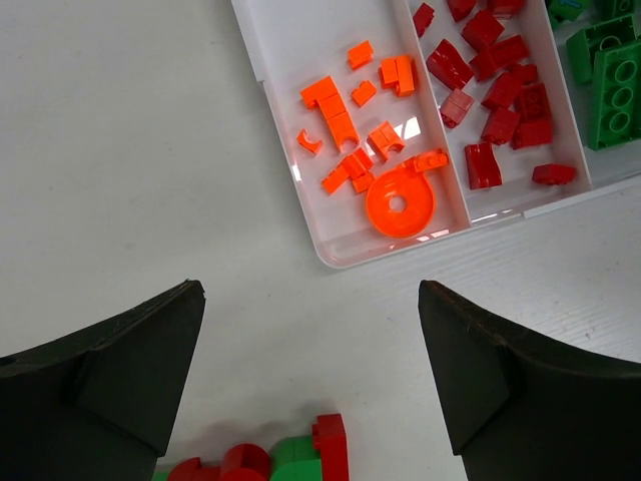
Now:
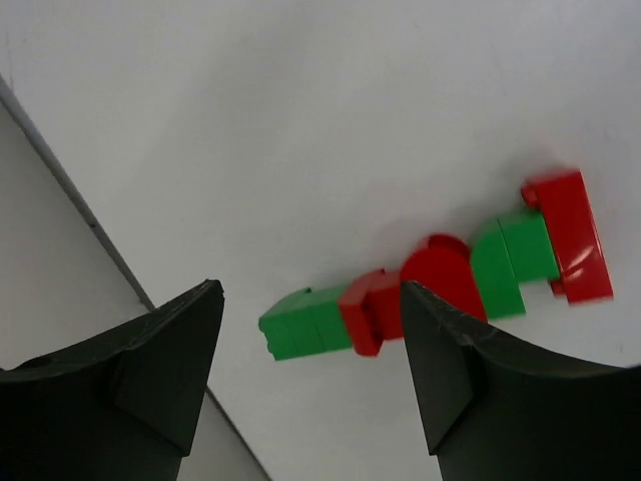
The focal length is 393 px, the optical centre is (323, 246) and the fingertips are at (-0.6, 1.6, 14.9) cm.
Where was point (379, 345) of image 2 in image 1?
out of view
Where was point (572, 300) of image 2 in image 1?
out of view
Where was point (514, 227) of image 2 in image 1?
[302, 463]
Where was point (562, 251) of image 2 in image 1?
out of view
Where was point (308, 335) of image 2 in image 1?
out of view
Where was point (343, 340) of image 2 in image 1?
out of view
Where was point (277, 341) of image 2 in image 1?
out of view
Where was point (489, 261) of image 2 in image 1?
out of view
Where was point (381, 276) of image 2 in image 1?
[198, 470]
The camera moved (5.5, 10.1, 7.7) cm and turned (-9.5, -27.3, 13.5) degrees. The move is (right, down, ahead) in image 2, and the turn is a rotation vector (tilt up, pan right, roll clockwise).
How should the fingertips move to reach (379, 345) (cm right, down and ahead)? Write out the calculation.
In image 1: out of view, so can't triangulate
Depth by eye ≈ 21.8 cm
Right of the camera = (x - centre x) · depth / focal length = (379 - 323) · 21.8 / 393 = 3.1 cm
Down from the camera = (y - centre y) · depth / focal length = (345 - 246) · 21.8 / 393 = 5.5 cm
Offset = (right, down, depth) - fingertips = (3.1, 5.5, 21.8) - (-0.6, 1.6, 14.9) = (3.7, 3.9, 6.9) cm
Between the fingers? no
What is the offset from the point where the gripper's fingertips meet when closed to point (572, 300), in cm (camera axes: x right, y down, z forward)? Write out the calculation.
In image 1: out of view, so can't triangulate
Depth by eye ≈ 18.8 cm
Right of the camera ≈ 12.1 cm
Down from the camera ≈ 2.6 cm
Offset = (right, down, depth) - fingertips = (12.1, 2.6, 18.8) - (-0.6, 1.6, 14.9) = (12.7, 1.0, 3.9) cm
Between the fingers? no
